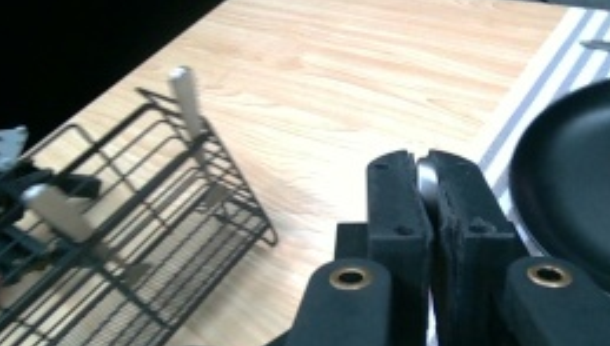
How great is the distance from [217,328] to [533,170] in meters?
0.258

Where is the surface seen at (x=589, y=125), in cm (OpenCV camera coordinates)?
(22.1, -3.6, 37.0)

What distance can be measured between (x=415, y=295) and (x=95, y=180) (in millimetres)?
526

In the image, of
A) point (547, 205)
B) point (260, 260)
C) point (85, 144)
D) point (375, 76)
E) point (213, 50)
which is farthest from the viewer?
point (213, 50)

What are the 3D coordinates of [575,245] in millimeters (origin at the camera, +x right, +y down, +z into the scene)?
(176, 48, 312)

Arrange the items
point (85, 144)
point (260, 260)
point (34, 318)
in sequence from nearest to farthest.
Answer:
point (260, 260)
point (34, 318)
point (85, 144)

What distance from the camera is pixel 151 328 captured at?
0.407 metres

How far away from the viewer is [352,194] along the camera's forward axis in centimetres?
43.0

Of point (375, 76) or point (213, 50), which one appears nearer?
point (375, 76)

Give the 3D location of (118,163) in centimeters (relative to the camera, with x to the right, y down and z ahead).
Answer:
(-19.6, -1.1, 58.2)

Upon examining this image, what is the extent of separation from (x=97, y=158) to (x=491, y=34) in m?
0.450

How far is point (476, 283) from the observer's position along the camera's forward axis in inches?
2.95

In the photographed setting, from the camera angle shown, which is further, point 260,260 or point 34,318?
point 34,318

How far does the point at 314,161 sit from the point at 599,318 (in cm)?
41.7

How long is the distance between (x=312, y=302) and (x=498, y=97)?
1.397ft

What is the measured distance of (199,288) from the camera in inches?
16.25

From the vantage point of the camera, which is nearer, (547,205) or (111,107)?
(547,205)

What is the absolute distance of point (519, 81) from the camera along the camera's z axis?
449 mm

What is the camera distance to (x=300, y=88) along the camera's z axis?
560mm

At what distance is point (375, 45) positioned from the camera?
1.863 feet

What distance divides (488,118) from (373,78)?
140 millimetres

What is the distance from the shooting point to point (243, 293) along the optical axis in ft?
1.318

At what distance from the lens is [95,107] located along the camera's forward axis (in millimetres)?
685
